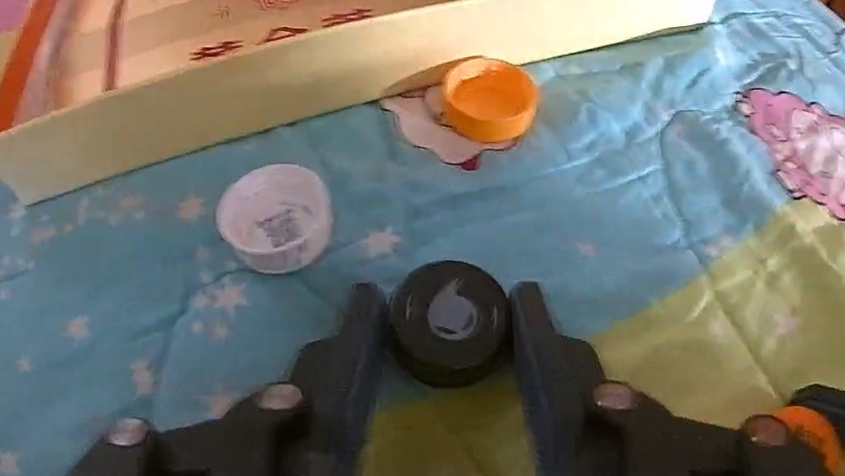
To have a horizontal scan of the image reach the white cap near x=276, y=206 before the black bottle cap near x=451, y=319, should it begin at the right or left edge?
Answer:
Left
To avoid crossing, the arm entering from the image's left edge should take which object, the upturned orange cap near x=489, y=99 or the white cap near x=276, y=206?
Answer:
The white cap
